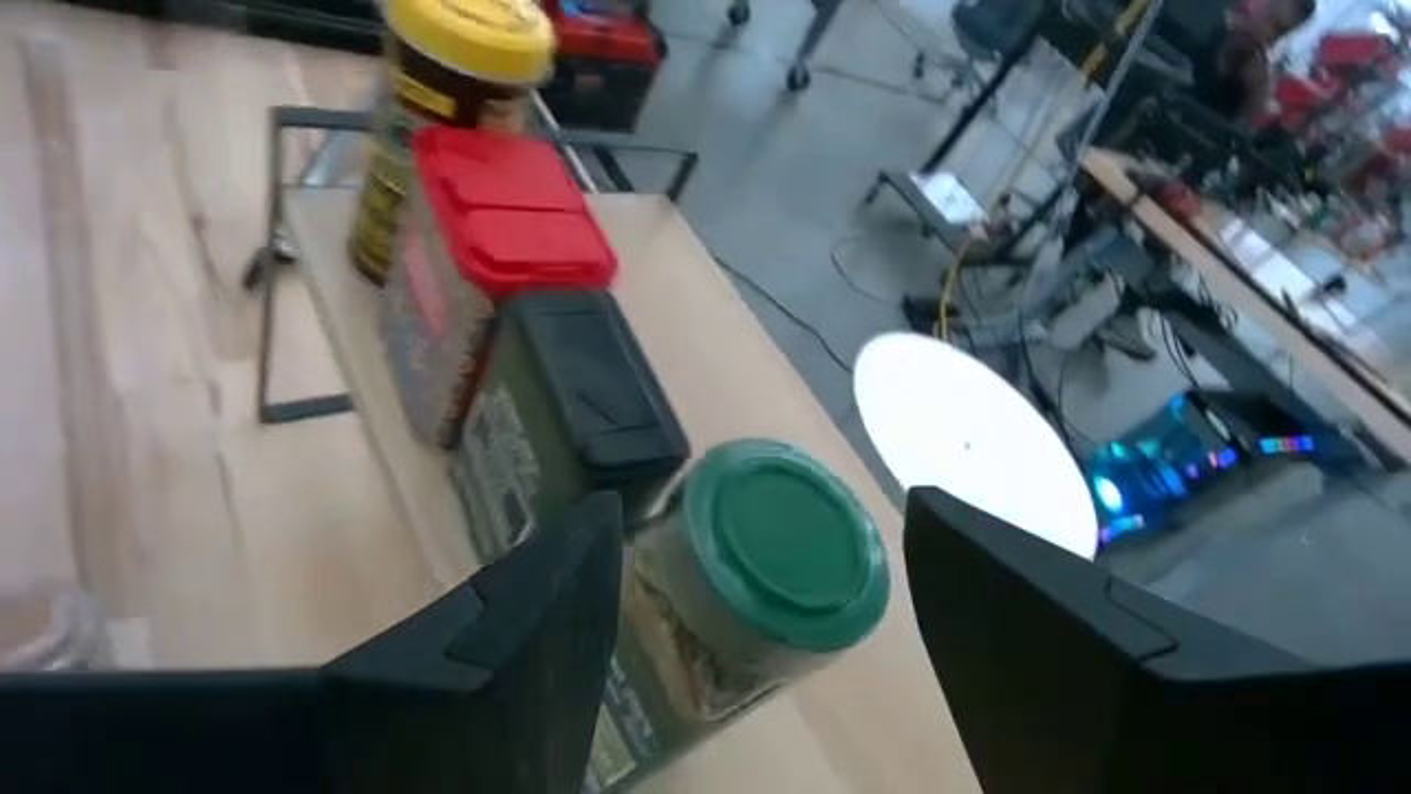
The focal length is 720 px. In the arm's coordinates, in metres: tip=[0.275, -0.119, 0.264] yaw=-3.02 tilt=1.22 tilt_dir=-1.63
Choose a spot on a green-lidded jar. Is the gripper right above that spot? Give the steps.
Green-lidded jar: at (757, 592)
Going straight down, the gripper lands at: (703, 597)
Error right in the image ≈ 0.008 m
Error up in the image ≈ 0.001 m
Image right, in the arm's axes = (cos(yaw), sin(yaw)) = (cos(-3.02), sin(-3.02)) = (-0.993, -0.121)
Image up, in the arm's axes = (-sin(yaw), cos(yaw)) = (0.121, -0.993)
Move = error right × image right + error up × image up = 0.008 × (-0.993, -0.121) + 0.001 × (0.121, -0.993) = (-0.008, -0.002) m
Target = tip + move = (0.275, -0.119) + (-0.008, -0.002) = (0.267, -0.121) m
Distance to move = √((-0.008)² + (-0.002)²) = 0.008 m
Lined up (within 0.02 m)? 0.008 < 0.02, so yes
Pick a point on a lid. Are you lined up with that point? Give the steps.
Lid: at (781, 530)
Going straight down, the gripper lands at: (703, 597)
Error right in the image ≈ 0.014 m
Error up in the image ≈ 0.014 m
Image right, in the arm's axes = (cos(yaw), sin(yaw)) = (cos(-3.02), sin(-3.02)) = (-0.993, -0.121)
Image up, in the arm's axes = (-sin(yaw), cos(yaw)) = (0.121, -0.993)
Move = error right × image right + error up × image up = 0.014 × (-0.993, -0.121) + 0.014 × (0.121, -0.993) = (-0.012, -0.016) m
Target = tip + move = (0.275, -0.119) + (-0.012, -0.016) = (0.263, -0.135) m
Distance to move = √((-0.012)² + (-0.016)²) = 0.02000 m
Lined up (within 0.02 m)? 0.02000 ≥ 0.02, so no
